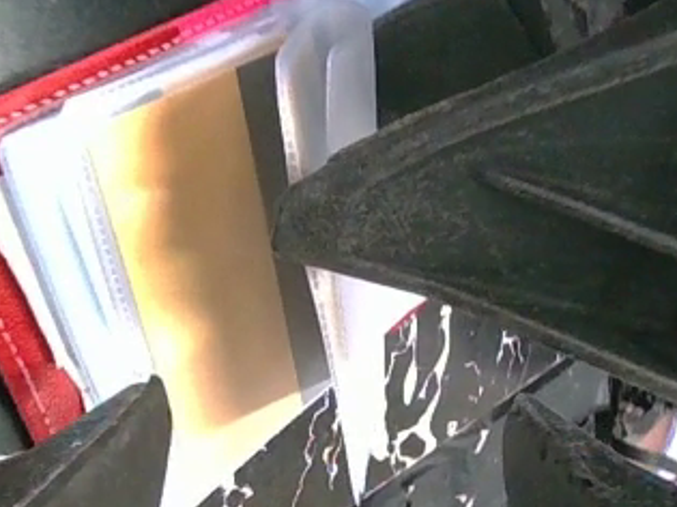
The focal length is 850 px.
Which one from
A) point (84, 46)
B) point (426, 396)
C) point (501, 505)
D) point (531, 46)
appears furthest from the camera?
point (501, 505)

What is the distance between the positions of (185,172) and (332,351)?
7.3 cm

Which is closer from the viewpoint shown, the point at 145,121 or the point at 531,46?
the point at 145,121

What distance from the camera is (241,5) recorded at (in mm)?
175

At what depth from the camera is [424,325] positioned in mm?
271

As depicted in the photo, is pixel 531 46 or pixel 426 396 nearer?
pixel 531 46

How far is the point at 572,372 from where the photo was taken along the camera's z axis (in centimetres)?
38.9

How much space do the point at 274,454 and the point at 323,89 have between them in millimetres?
102

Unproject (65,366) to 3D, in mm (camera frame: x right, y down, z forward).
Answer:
(-52, 22, 161)

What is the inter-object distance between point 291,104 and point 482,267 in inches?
2.40

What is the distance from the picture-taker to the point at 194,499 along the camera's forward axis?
205 mm

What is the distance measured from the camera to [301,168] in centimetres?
18.7

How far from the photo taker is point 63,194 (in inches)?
5.76

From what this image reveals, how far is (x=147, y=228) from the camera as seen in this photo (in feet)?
0.53

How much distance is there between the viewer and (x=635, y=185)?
5.17 inches

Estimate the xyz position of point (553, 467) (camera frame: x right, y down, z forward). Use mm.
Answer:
(29, 28, 111)

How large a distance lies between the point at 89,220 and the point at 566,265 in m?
0.08

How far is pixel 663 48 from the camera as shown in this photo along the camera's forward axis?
0.12 meters

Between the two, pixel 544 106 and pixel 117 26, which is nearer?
pixel 544 106

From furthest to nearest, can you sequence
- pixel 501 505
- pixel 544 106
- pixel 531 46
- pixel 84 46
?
1. pixel 501 505
2. pixel 531 46
3. pixel 84 46
4. pixel 544 106

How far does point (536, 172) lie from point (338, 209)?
0.105ft

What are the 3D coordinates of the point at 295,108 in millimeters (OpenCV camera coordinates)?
(-9, -31, 180)
